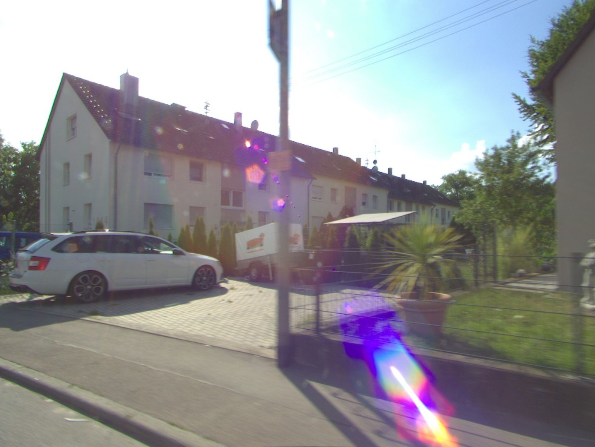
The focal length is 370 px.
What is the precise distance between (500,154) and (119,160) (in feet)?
57.8

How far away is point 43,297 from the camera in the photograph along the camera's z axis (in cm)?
706

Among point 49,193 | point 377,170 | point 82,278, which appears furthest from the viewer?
point 377,170

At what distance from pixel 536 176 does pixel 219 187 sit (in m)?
17.6

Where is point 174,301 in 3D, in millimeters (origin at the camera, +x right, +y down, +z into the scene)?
(-2718, 1664, 8153)

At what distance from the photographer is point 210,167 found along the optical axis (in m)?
23.3

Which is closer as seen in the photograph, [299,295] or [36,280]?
[36,280]

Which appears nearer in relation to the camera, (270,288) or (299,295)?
(299,295)

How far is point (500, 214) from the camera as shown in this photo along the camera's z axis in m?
13.4

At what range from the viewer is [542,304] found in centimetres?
618

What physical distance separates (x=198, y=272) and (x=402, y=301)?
506 centimetres

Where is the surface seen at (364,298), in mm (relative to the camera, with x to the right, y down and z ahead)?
(1576, 1683, 8484)

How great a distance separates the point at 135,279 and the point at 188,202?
47.5 ft

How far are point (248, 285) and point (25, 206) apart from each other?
3902cm

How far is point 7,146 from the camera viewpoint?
3464cm

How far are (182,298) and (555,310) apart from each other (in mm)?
7327

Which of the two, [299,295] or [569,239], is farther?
[299,295]

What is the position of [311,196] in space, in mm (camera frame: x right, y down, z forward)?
(1228, -2283, 32237)

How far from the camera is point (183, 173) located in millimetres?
21959

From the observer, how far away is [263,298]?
8568 millimetres

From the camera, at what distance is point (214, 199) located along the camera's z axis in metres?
23.6

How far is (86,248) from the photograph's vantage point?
25.3 feet

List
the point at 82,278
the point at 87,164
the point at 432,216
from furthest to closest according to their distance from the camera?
the point at 432,216
the point at 87,164
the point at 82,278
